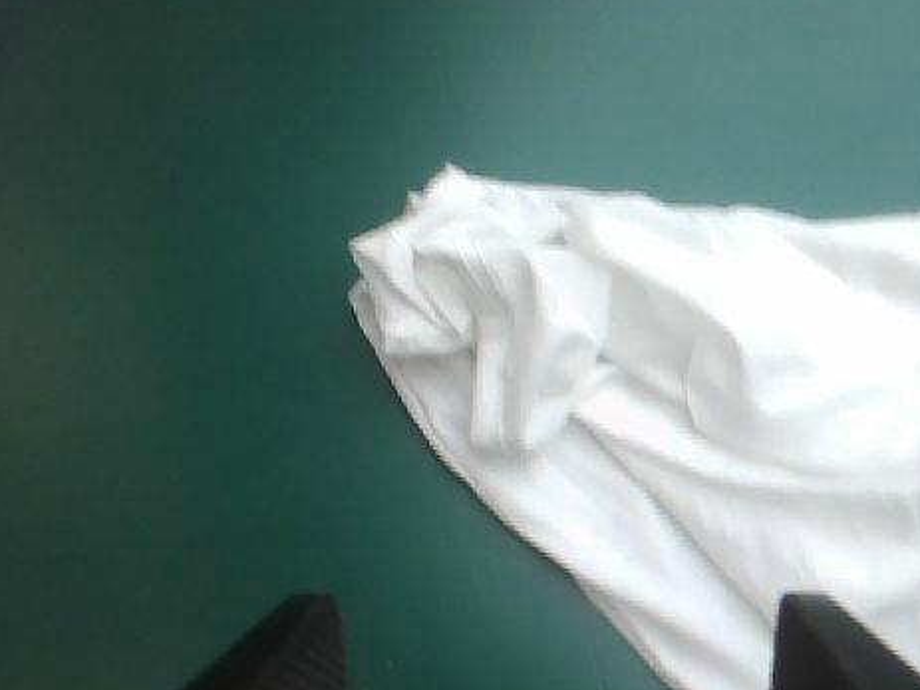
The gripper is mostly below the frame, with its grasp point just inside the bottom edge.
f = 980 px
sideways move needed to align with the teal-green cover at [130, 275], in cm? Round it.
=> left 17
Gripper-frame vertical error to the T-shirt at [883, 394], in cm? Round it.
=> down 6
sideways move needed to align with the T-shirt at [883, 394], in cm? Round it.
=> right 13
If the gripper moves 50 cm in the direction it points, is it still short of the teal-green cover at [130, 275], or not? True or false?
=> False
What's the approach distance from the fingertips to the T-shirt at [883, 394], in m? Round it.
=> 0.26
